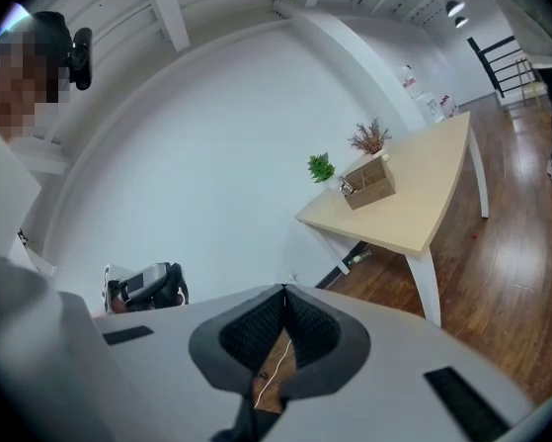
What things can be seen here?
A table, wooden box, green plant, dried sprig, black gripper, wall, floor and part of a person
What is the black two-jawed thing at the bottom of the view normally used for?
Gripping and picking up objects
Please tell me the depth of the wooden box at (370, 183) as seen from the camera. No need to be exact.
Approximately 52 cm.
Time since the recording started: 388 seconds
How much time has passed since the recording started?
388 seconds have passed since the recording started.
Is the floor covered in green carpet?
No, the floor is brown and looks like wood, not green carpet.
